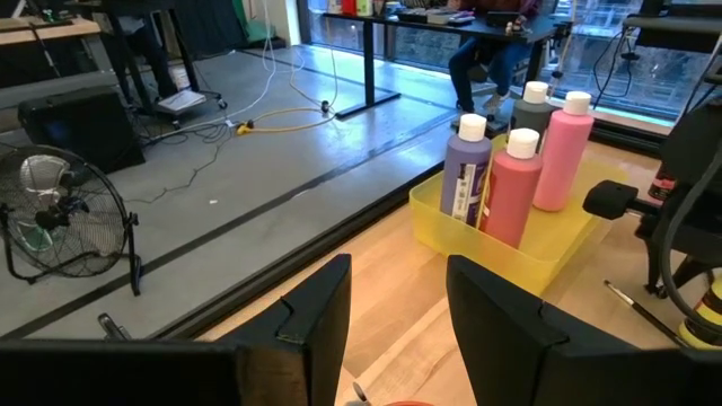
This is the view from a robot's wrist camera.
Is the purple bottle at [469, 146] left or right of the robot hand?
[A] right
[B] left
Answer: A
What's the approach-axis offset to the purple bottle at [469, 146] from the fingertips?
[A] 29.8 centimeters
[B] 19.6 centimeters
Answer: A
